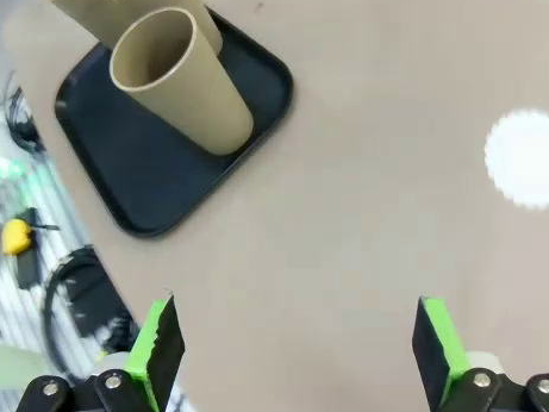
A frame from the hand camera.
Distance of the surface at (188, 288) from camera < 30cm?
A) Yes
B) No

B

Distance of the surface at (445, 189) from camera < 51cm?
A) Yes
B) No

A

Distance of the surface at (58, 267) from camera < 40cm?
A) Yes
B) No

B

